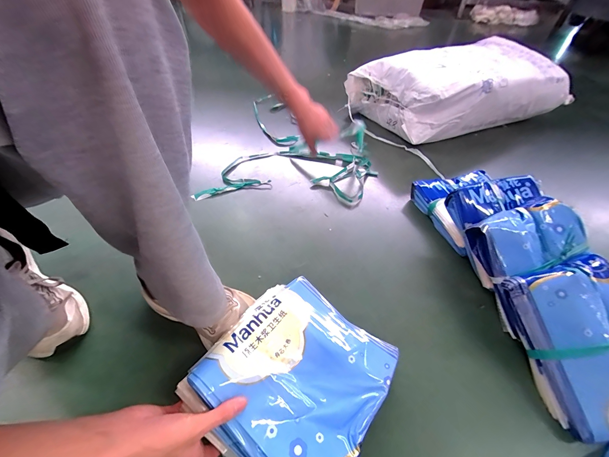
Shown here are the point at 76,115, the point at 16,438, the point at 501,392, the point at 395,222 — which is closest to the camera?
the point at 76,115

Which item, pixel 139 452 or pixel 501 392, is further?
pixel 501 392

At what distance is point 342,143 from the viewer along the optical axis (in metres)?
0.910

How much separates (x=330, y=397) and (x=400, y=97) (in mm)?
855

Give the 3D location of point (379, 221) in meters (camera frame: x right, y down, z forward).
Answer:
(0.193, -0.019, 0.680)

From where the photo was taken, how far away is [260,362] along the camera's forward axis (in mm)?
365

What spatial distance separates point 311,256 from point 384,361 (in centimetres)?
25.9

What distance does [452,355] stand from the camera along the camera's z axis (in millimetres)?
456

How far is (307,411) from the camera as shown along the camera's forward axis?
1.145 feet

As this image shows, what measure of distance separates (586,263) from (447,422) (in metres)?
0.361

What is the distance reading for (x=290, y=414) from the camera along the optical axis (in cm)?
34.4

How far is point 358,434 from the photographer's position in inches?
13.27

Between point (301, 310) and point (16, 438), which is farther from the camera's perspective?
point (301, 310)

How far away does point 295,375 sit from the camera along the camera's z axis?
0.370 m

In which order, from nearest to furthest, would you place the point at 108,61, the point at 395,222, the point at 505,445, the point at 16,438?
1. the point at 108,61
2. the point at 16,438
3. the point at 505,445
4. the point at 395,222

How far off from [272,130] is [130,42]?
3.189 ft

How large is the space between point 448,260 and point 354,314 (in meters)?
0.267

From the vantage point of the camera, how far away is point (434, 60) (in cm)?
87.3

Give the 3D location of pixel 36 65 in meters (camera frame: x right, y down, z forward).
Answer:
(-0.145, -0.088, 0.143)

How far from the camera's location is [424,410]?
40.7cm

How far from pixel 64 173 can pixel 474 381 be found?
1.958 feet

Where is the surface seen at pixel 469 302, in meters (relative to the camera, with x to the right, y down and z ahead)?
(0.325, 0.147, 0.520)

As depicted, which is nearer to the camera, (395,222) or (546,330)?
(546,330)
